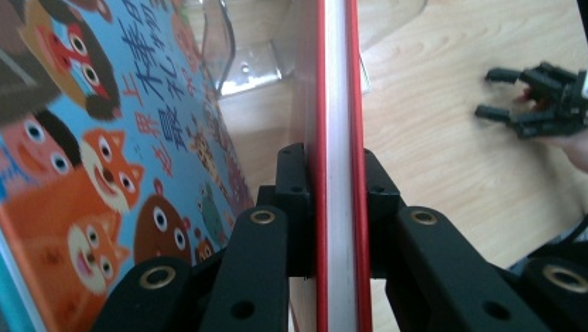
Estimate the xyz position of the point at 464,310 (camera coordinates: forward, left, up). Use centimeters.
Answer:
(4.9, -2.7, -2.3)

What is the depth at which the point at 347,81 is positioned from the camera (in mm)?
87

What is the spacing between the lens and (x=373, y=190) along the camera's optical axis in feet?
0.27

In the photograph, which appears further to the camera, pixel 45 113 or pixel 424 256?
pixel 45 113

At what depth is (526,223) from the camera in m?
0.48

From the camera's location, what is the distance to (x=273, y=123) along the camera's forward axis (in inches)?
13.44

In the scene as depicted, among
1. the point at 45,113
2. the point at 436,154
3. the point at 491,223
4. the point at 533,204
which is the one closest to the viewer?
the point at 45,113

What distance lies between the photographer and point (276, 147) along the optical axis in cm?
34.1

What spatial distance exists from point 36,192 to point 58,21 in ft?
0.21

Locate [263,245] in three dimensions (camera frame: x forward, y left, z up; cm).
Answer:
(6.5, 0.6, -1.7)

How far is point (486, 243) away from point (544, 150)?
0.656 ft

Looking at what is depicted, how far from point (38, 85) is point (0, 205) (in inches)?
1.56

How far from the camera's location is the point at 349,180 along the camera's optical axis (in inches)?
3.16

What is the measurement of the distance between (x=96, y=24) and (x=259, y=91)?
0.22m

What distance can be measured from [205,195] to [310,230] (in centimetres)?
12.0

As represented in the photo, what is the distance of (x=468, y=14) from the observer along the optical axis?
45.9 centimetres

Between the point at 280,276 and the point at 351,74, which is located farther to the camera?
the point at 351,74

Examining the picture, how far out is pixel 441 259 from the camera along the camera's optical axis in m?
0.06

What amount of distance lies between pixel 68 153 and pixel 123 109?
44mm

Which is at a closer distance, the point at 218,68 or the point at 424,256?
the point at 424,256

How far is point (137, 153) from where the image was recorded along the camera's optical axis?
0.12m

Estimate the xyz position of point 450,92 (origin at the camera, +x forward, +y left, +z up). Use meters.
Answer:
(0.437, -0.223, 0.105)

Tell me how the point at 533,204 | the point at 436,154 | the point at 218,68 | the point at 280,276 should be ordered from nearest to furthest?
1. the point at 280,276
2. the point at 218,68
3. the point at 436,154
4. the point at 533,204
